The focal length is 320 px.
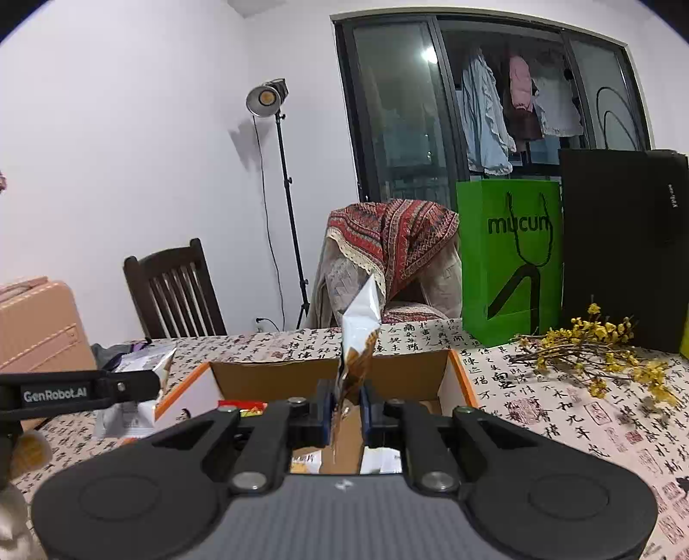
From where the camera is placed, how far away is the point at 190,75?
1001 mm

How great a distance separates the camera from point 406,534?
4.2 centimetres

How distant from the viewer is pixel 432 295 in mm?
1159

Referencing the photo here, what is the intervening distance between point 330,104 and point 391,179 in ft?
2.461

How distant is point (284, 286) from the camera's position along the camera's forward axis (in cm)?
184.1

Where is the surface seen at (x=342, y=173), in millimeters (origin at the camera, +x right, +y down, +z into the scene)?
(-24, -758, 1678)

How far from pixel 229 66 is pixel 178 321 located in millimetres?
1372

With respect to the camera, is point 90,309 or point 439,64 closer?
point 90,309

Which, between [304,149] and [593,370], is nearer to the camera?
[593,370]

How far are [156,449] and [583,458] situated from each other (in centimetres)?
9.7

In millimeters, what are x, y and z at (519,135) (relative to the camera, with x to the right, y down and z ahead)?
(1514, -1518, 2188)

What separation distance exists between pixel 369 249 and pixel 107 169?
93.0cm

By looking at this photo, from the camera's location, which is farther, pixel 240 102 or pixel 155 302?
pixel 240 102

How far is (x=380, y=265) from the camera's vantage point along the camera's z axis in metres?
1.090

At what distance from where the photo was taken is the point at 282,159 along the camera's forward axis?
5.215 ft

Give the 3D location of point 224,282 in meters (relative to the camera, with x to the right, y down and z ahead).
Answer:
(-0.545, -0.119, 1.357)

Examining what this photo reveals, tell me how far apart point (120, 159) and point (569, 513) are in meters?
1.157

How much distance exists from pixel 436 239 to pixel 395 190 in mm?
1188

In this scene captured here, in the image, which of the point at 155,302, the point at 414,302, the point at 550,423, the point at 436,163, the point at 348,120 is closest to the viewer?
the point at 550,423

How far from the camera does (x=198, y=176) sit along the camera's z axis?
3.854 feet

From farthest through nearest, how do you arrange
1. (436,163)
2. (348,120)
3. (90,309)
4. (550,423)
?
(436,163), (348,120), (90,309), (550,423)

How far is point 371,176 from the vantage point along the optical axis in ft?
6.041

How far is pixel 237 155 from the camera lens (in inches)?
57.55
